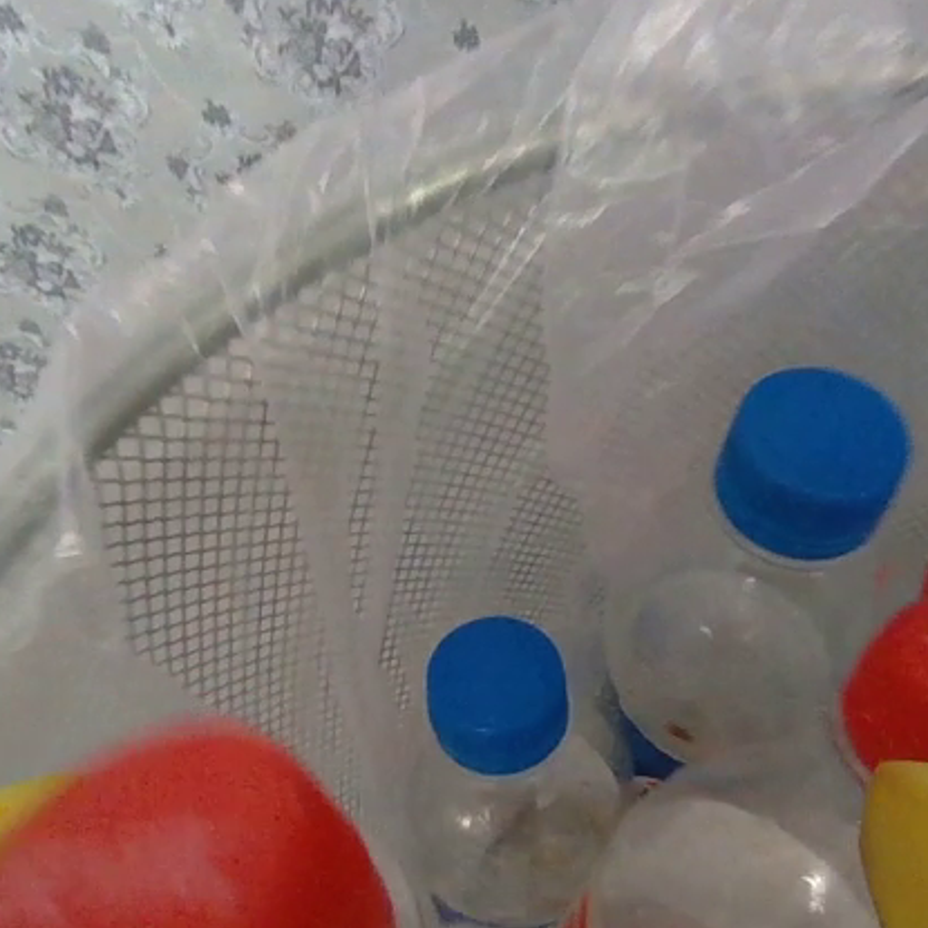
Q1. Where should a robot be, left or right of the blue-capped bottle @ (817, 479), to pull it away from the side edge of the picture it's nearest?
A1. left

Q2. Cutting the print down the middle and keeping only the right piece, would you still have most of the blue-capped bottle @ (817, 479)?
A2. yes

